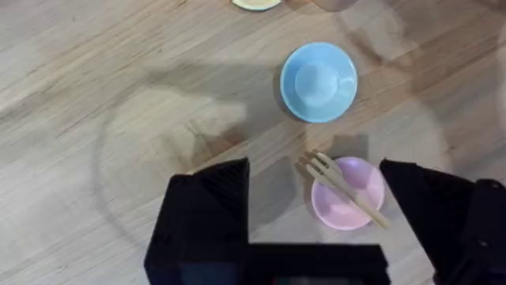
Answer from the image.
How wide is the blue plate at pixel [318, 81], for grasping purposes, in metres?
Close to 0.08 metres.

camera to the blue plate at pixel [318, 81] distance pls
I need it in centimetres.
About 30 centimetres from the camera.

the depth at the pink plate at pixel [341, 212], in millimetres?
It's 314 millimetres away.

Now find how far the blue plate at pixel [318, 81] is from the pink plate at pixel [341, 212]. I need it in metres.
Close to 0.14 metres.

